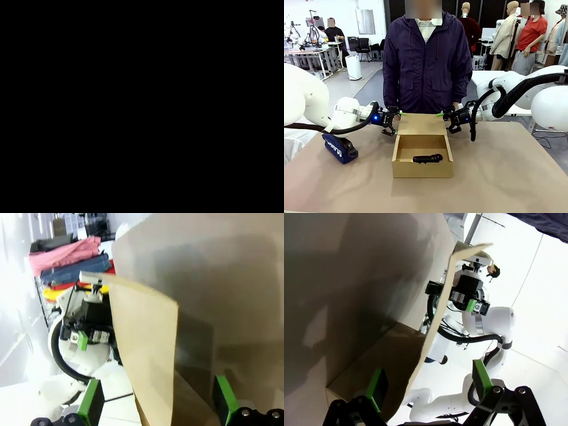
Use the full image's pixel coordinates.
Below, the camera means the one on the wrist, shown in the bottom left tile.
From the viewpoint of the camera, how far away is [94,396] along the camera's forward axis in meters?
0.12

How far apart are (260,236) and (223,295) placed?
72 mm

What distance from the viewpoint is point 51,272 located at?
5.611ft

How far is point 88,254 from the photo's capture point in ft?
5.73

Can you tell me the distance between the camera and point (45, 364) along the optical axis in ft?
14.73

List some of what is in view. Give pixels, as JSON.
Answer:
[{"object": "lid", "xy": [148, 370]}]

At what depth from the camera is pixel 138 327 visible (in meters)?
0.18

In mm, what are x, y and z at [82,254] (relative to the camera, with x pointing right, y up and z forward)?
(-528, 575, 1735)

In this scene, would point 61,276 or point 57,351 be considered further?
point 61,276

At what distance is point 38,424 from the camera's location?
8.9 cm

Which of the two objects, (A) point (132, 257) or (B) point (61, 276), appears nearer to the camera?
(A) point (132, 257)

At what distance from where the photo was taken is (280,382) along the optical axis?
12.6 cm

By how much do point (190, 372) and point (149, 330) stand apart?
0.19 meters

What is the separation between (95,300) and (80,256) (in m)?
1.48

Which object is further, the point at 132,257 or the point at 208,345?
the point at 132,257

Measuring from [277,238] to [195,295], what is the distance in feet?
0.45

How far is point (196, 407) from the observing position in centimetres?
25.8

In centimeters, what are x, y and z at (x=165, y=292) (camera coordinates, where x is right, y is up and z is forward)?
(3.7, 4.4, 33.1)
